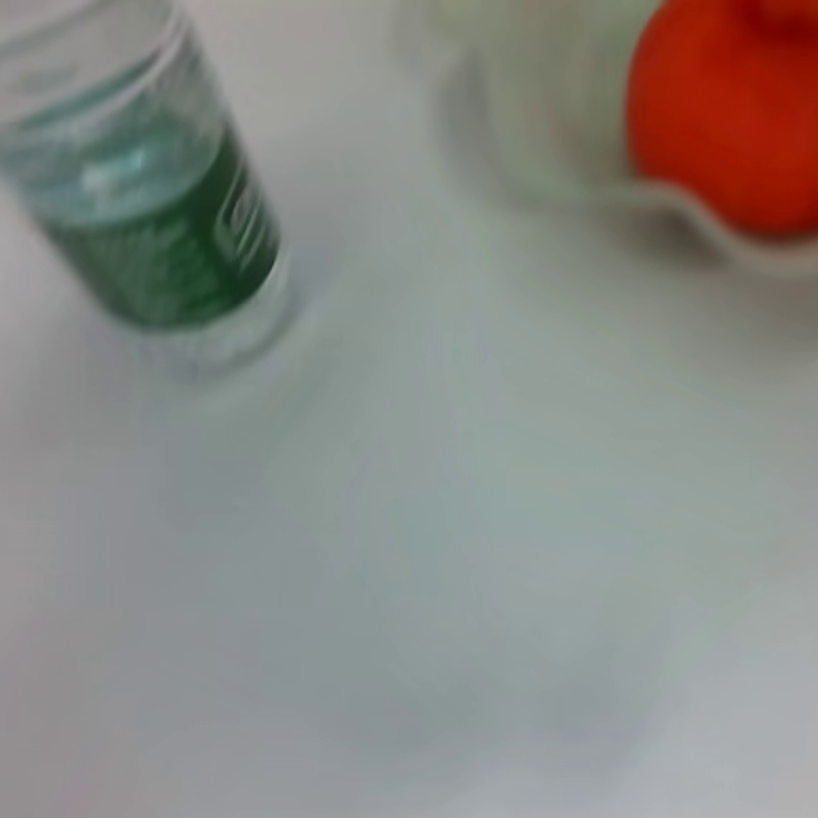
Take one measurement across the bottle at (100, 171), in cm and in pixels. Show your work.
True span ≈ 5.4 cm
Edge pixels: (24, 205), (230, 116)
Span in pixels = √((230 - 24)² + (205 - 116)²) = 224 px
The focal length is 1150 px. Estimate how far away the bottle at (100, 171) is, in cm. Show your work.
Distance = focal length · true span / span in pixels = 1150 · 5.4 / 224 = 27.7 cm
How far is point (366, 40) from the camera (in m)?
0.409
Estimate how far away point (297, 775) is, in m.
0.308
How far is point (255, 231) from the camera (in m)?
0.320
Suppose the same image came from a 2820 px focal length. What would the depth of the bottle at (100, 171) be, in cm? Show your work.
Distance = focal length · true span / span in pixels = 2820 · 5.4 / 224 = 68.0 cm
